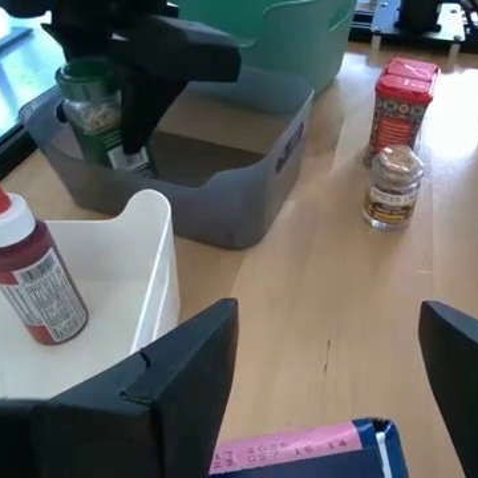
Projected onto the approach axis, the distance from the fingertips to the small red-capped bottle at (23, 270) comes to 10.6 centimeters.
With respect to the fingers, the small red-capped bottle at (23, 270) is located on the left.
Straight-line range from the fingertips to the pink-and-blue box at (304, 449): 3.4 centimeters.
